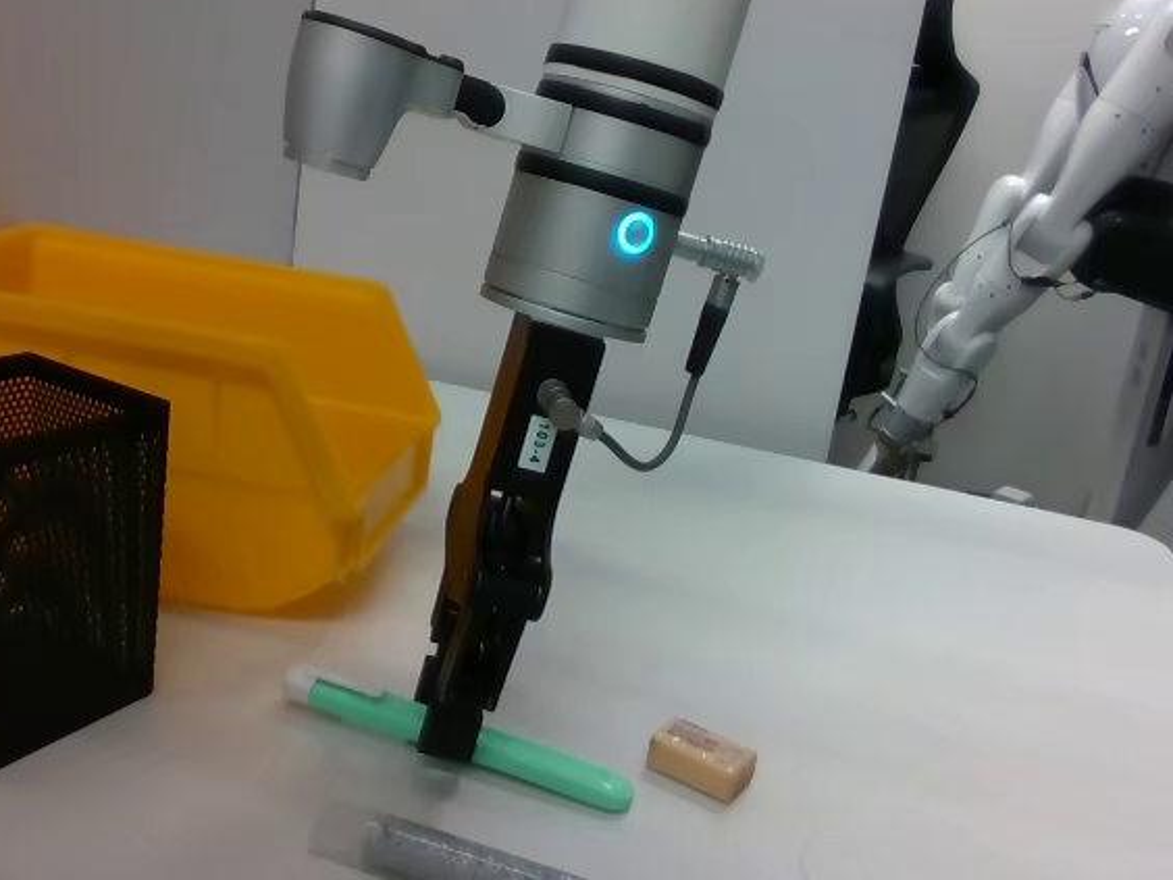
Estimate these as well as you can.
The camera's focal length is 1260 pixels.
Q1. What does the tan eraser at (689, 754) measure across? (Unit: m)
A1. Approximately 0.020 metres.

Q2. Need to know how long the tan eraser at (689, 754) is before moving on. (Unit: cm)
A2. Approximately 3.5 centimetres.

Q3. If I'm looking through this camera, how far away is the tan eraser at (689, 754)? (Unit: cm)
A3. Approximately 43.7 centimetres.

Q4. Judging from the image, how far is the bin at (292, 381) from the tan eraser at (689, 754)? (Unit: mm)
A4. Approximately 195 millimetres.

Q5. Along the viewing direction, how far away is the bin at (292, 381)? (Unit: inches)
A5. Approximately 18.7 inches.

